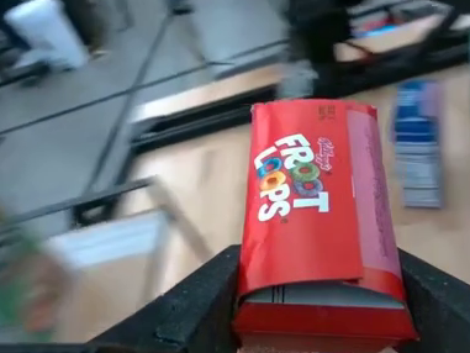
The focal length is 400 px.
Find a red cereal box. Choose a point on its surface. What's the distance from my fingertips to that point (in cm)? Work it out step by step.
Where the fingertips would meet: pixel (314, 262), depth ≈ 11.0 cm
Red cereal box: pixel (321, 322), depth ≈ 8.8 cm
Forward = object depth − fingertip depth = 8.8 − 11.0 = -2.2 cm
Right of the fingertips ≈ 0.0 cm
Down from the fingertips ≈ 0.9 cm
Distance = √(forward² + right² + down²) = √((-2.2)² + 0.0² + 0.9²) = 2.4 cm
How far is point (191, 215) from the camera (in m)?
0.571
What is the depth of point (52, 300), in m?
0.308
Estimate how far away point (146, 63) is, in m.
3.415
